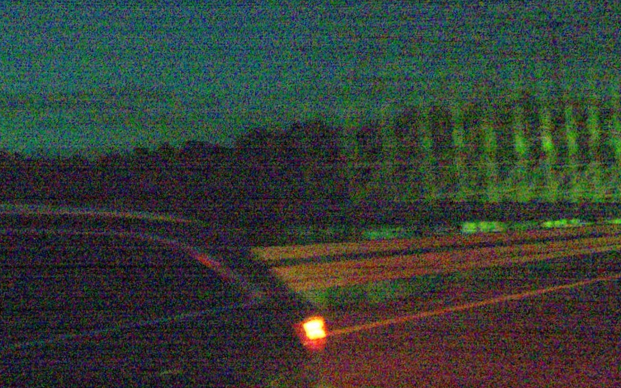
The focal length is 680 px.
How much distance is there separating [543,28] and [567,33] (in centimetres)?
408

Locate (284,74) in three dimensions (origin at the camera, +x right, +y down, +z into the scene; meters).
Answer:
(-1.49, -6.17, 36.75)

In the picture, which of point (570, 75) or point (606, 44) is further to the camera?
point (606, 44)

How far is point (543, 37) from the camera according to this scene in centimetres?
4869

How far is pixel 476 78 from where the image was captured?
129 ft

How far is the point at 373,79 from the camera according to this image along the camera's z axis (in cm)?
3555

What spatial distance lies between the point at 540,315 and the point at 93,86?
25.3 feet

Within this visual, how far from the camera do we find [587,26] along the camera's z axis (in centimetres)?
4629

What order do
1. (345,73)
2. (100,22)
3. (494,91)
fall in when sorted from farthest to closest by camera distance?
(494,91) → (345,73) → (100,22)

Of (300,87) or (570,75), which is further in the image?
(570,75)

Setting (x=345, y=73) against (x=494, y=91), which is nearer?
(x=345, y=73)

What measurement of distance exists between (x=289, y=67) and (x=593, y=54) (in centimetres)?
2104

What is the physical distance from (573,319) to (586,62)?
135 ft

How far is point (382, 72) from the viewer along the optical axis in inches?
1370

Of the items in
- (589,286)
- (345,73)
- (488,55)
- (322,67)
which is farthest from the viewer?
(488,55)

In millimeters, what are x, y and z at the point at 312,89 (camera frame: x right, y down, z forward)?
(-33, -5745, 39320)

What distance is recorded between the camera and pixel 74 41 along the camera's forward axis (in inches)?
99.9

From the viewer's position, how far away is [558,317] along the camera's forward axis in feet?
29.6

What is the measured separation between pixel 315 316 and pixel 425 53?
60.8 ft

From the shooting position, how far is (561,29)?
4426 centimetres

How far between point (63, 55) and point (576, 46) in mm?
46290

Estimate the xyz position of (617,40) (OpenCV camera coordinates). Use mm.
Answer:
(21514, -10584, 53302)

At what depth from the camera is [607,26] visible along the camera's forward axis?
2001 inches
